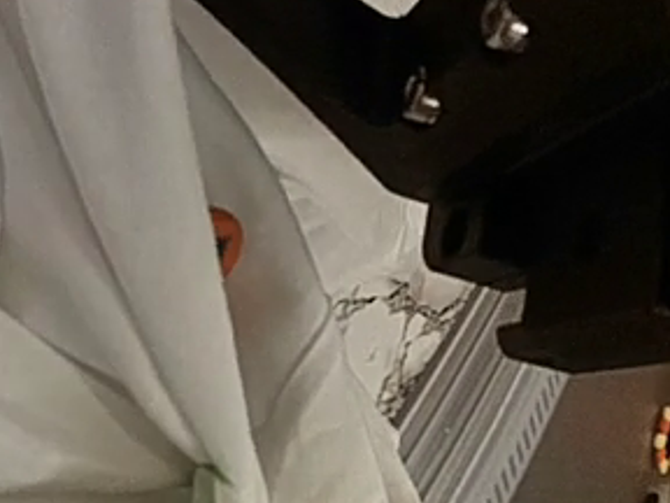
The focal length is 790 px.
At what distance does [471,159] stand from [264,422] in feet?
0.188

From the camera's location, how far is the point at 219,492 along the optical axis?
0.366 ft

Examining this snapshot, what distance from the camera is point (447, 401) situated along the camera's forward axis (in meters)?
0.368

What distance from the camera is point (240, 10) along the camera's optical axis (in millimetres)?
100

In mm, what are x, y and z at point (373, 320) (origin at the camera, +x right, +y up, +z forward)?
(16, -28, 317)

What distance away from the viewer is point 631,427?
2.123ft

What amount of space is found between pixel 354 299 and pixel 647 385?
1.581 ft

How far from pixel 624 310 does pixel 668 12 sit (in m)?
0.034

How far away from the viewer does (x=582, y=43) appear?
6.8 centimetres

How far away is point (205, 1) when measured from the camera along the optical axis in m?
0.101

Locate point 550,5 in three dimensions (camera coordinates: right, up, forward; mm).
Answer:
(20, 22, 67)

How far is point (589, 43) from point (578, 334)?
0.039 m

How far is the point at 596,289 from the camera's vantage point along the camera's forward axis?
0.088m

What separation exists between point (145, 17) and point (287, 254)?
0.058 meters

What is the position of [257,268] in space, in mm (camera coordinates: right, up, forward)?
(-13, -3, 126)

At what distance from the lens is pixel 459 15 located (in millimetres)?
91

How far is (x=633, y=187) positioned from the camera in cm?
8.4
